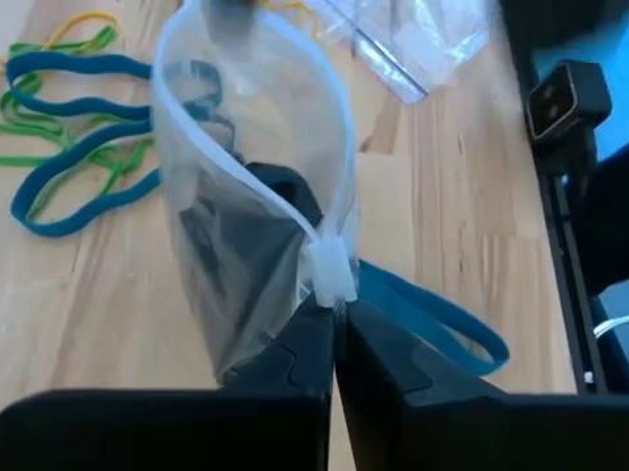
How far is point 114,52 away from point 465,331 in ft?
1.091

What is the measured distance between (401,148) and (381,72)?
0.074 metres

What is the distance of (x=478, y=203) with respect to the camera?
1.029ft

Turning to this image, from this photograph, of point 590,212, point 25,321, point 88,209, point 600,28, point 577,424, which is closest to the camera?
point 577,424

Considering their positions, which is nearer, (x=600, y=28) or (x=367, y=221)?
(x=367, y=221)

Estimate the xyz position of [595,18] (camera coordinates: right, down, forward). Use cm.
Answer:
(25.8, -20.0, 40.9)

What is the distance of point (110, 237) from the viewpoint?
268 mm

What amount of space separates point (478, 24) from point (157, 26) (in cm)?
27.7

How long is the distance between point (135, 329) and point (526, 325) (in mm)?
245

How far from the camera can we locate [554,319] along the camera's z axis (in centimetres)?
28.5

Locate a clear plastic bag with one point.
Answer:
(241, 263)

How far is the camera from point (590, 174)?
0.308m

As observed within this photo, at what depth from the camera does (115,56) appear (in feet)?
1.042

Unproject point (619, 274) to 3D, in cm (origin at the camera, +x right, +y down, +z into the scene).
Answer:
(21.1, 2.7, 30.9)

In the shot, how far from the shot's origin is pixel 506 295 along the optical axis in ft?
0.944

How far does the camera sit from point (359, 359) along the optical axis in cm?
7.9

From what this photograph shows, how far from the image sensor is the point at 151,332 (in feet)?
0.812

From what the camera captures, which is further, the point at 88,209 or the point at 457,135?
the point at 457,135
